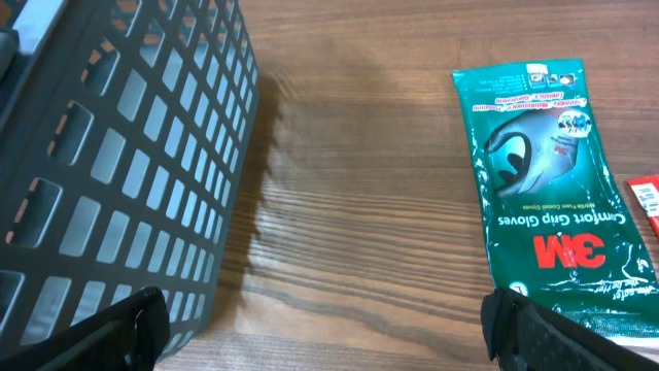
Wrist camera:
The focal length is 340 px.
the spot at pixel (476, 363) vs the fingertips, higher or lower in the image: lower
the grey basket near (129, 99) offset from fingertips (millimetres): left by 108, up by 36 and forward by 109
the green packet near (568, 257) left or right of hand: right
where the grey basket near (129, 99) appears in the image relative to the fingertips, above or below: above
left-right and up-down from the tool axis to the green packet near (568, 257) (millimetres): right by 217 and down by 118
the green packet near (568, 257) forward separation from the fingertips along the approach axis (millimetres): 172
